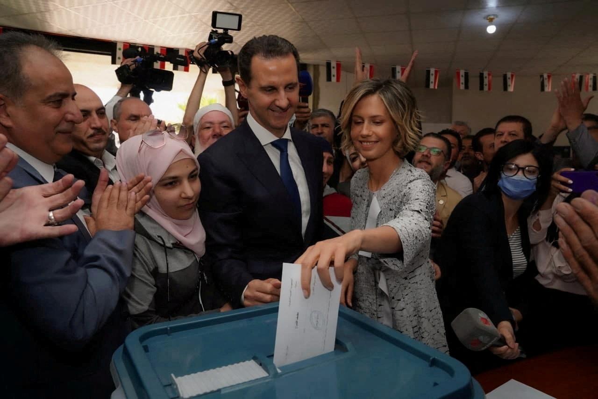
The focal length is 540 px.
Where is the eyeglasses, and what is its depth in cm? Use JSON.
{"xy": [162, 136], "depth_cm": 164.4}
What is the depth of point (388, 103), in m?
1.565
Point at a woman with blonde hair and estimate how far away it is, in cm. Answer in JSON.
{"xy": [386, 218], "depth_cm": 156.9}
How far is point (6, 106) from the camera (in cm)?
130.4
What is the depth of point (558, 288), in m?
2.119
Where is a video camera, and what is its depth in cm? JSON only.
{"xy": [147, 69], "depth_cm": 326.0}
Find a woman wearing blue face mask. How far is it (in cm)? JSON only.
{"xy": [494, 250], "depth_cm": 211.7}
